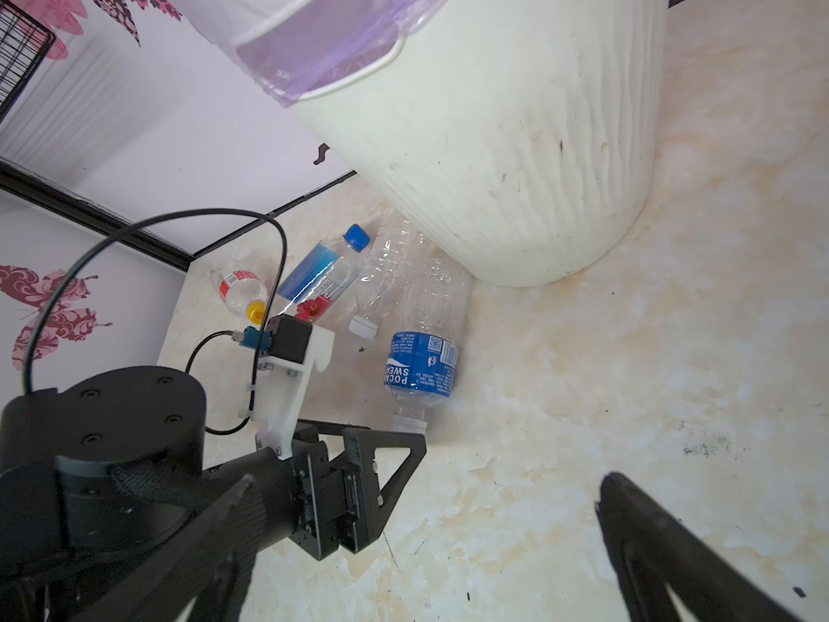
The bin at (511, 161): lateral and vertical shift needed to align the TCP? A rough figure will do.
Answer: right 4 cm / up 6 cm
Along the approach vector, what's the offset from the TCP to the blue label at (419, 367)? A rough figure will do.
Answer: 18 cm
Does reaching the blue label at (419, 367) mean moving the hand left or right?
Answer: left
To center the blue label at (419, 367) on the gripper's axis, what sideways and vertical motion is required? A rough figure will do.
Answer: left 1 cm / down 10 cm
